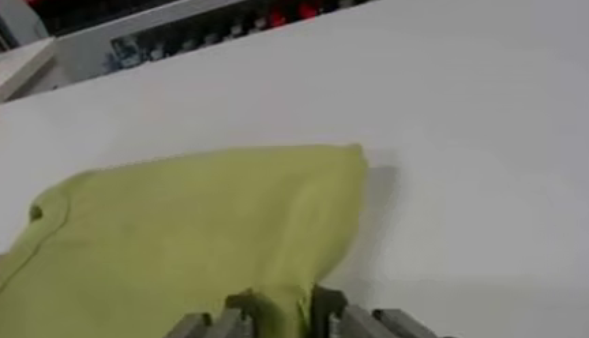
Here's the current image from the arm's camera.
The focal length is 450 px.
> Guess how far the point at <26, 323> is from the lens. Use centimetres. Reply in plain English.
The distance from the camera to the point at <26, 323> is 26.0 cm.
> Report the depth value at the point at <412, 34>. Use centimetres. Reply in plain English.
The camera sees the point at <412, 34> at a depth of 39.9 cm.
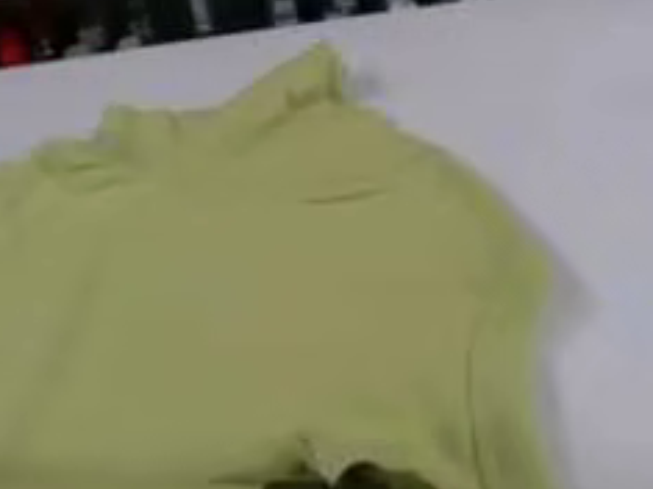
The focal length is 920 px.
> Guess how far the point at <573, 34> is from the lens. Use centimetres. Reply in plain English.
The distance from the camera to the point at <573, 34> is 53.2 cm.
> Report the depth value at the point at <498, 365>. Use centimetres. Reply in plain English.
The camera sees the point at <498, 365> at a depth of 32.0 cm.
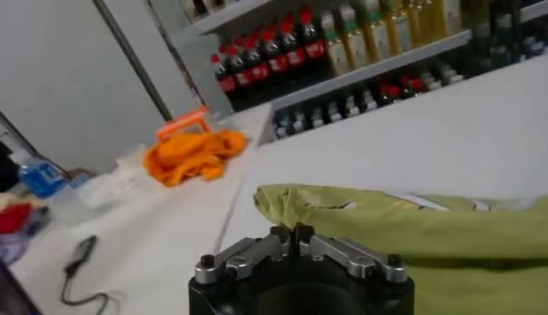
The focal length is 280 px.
> Guess how far the point at <233, 38> is from the lens. Use centimetres. Reply in plain English.
The distance from the camera to the point at <233, 38> is 129.3 cm.
> Report the depth value at the point at <44, 171>. Use centimetres. Reply in plain English.
The camera sees the point at <44, 171> at a depth of 63.6 cm.
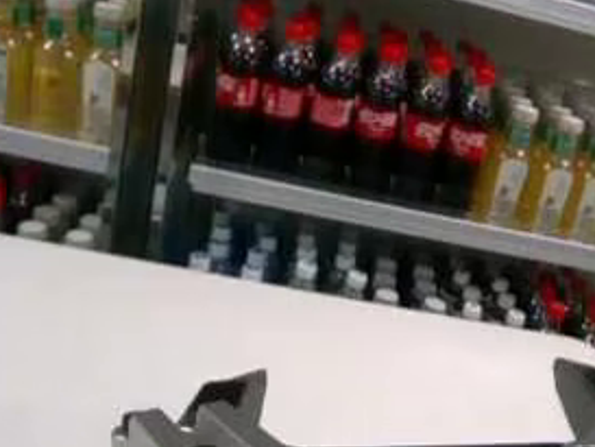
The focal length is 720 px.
> Guess how far the point at <107, 319> is from the lens. Use centimetres. Reply in plain English.
The distance from the camera to the point at <107, 319> is 51.8 cm.
> Report the depth value at the point at <195, 387>. Use centimetres. Reply in plain English.
The camera sees the point at <195, 387> at a depth of 46.1 cm.
